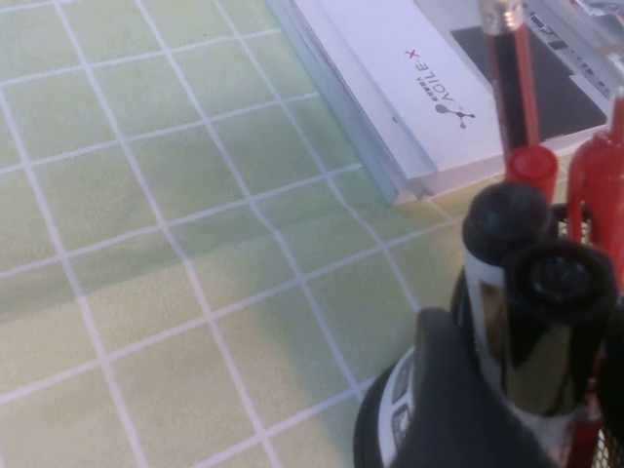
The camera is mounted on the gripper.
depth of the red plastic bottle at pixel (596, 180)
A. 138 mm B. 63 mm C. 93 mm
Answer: A.
